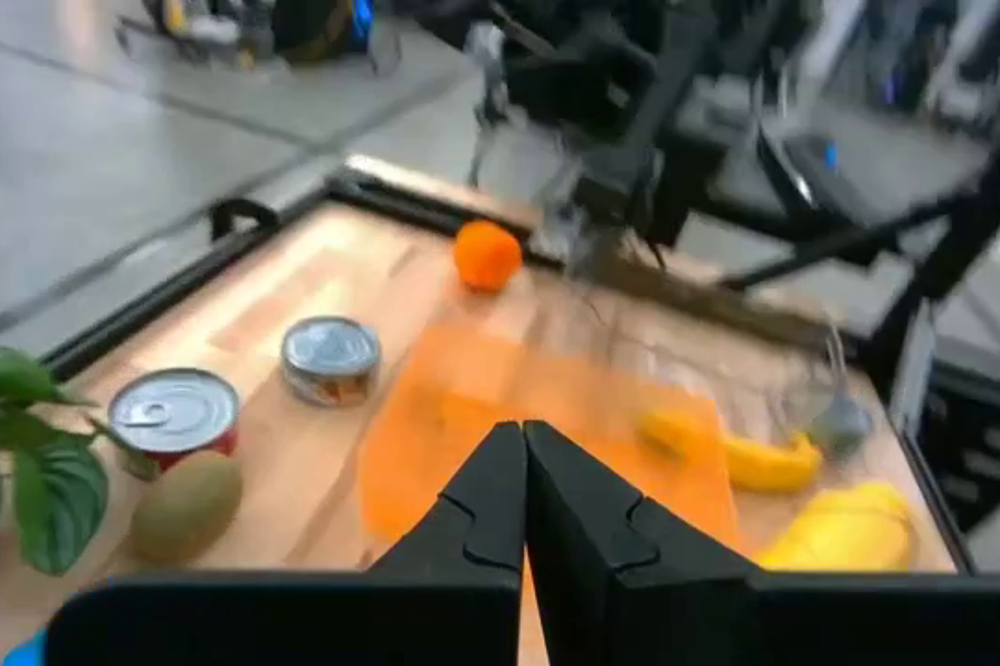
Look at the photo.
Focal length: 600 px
If a tag for the gripper must sit beside it facing the kiwi, should it go on the gripper's left or right side?
left
In a horizontally flipped, selfie-style version of this photo, is the kiwi on the right or left?
right
